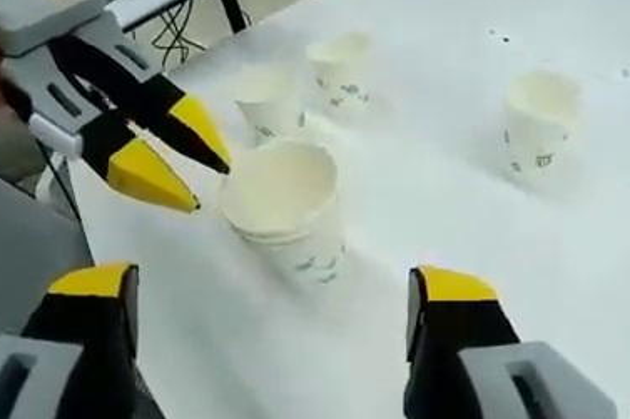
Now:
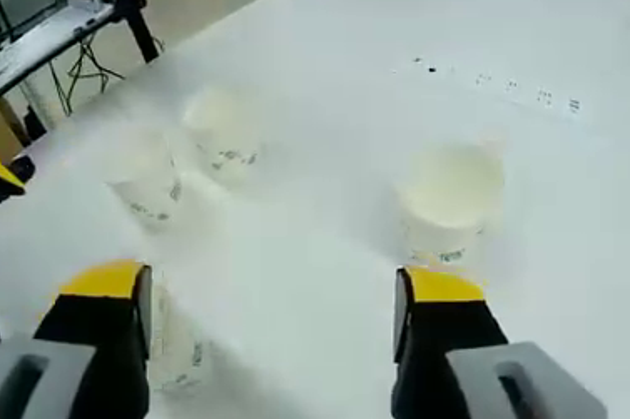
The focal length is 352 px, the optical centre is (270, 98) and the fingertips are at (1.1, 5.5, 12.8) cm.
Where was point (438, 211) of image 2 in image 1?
[536, 106]
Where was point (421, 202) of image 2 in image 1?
[522, 98]
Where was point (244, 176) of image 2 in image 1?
[357, 112]
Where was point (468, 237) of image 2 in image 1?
[557, 141]
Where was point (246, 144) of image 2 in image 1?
[362, 82]
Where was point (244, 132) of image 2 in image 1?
[363, 69]
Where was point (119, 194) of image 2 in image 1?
[245, 115]
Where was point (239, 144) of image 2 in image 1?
[358, 80]
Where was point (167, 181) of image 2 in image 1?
[294, 106]
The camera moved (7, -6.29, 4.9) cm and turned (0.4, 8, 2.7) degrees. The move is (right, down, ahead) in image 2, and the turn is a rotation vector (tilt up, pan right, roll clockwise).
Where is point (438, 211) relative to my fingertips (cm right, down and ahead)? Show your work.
Match in image 1: (536, 106)
Lens distortion: too large to triangulate
Estimated depth ~ 18.4 cm
Right of the camera ~ 10.0 cm
Down from the camera ~ 6.7 cm
From the fingertips = (right, down, depth) - fingertips = (10.0, 6.7, 18.4) - (1.1, 5.5, 12.8) = (8.9, 1.2, 5.6) cm
Between the fingers? no
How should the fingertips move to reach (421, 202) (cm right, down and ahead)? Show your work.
Match in image 1: (522, 98)
Lens distortion: too large to triangulate
Estimated depth ~ 19.2 cm
Right of the camera ~ 9.2 cm
Down from the camera ~ 6.3 cm
From the fingertips = (right, down, depth) - fingertips = (9.2, 6.3, 19.2) - (1.1, 5.5, 12.8) = (8.1, 0.8, 6.4) cm
Between the fingers? no
